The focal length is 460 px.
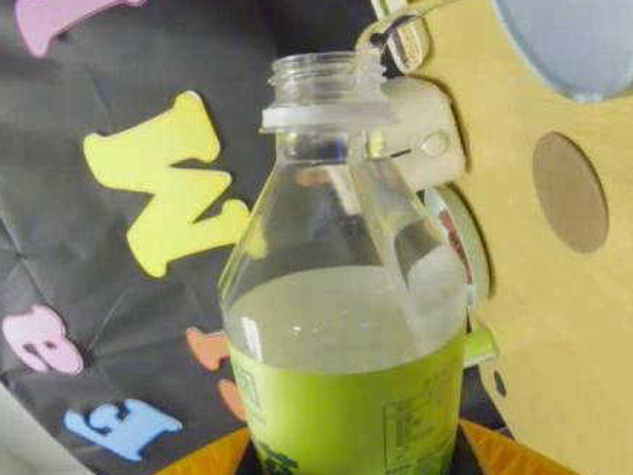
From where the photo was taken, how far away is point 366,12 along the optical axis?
68.4 cm

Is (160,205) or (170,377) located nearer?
(160,205)

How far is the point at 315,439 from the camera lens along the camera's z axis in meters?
0.096

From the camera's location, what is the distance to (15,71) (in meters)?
0.750

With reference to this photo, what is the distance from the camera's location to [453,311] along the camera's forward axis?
0.326ft

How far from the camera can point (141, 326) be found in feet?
3.448

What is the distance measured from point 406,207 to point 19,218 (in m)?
1.093

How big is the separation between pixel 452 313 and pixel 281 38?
0.745m

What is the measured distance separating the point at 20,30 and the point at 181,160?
495 mm

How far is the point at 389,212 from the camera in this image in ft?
0.326

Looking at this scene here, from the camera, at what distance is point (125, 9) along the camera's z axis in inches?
27.23

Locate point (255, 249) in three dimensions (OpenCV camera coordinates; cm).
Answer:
(-1.4, 0.3, 10.2)

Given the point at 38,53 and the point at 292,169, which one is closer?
the point at 292,169

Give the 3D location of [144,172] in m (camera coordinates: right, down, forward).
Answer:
(-0.340, -0.146, 0.863)

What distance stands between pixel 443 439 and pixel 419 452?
0.010m

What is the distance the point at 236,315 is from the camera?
10.0 centimetres

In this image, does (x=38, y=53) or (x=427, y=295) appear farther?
(x=38, y=53)

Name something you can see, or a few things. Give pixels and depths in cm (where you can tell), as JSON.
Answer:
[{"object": "round coaster", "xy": [570, 192]}, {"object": "uncapped bottle", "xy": [347, 343], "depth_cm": 9.1}]
